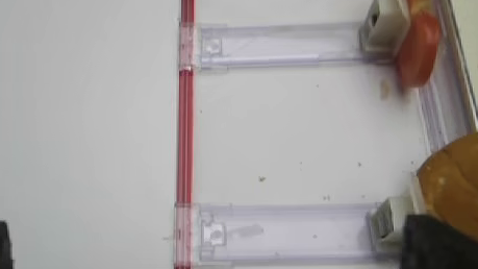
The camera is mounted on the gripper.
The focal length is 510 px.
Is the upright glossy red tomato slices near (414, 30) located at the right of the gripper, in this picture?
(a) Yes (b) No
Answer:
(a)
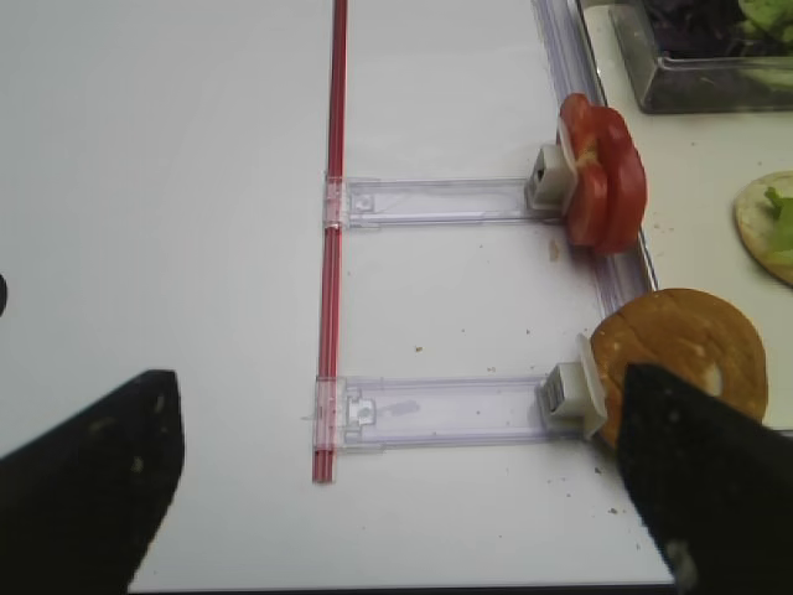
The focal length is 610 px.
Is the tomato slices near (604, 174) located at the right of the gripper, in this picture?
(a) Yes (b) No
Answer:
(a)
